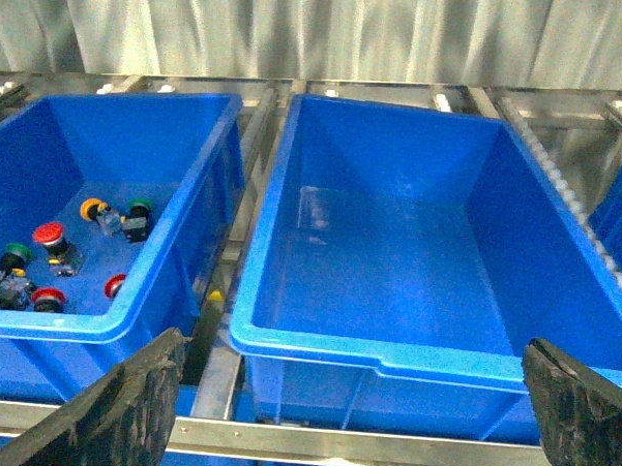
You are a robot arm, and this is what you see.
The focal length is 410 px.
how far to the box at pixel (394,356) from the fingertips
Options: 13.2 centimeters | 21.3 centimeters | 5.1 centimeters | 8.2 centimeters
21.3 centimeters
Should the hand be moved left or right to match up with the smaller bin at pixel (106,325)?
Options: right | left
left
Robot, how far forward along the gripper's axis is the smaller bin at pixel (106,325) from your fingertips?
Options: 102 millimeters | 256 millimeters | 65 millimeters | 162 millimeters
162 millimeters
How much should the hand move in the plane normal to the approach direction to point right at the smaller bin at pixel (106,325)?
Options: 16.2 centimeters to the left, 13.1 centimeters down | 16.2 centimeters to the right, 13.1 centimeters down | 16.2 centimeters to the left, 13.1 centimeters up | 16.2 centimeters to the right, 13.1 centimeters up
16.2 centimeters to the left, 13.1 centimeters down
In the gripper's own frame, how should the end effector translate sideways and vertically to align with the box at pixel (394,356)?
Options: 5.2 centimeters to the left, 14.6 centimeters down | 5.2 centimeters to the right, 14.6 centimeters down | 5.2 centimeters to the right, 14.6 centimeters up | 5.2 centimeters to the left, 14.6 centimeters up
5.2 centimeters to the right, 14.6 centimeters down
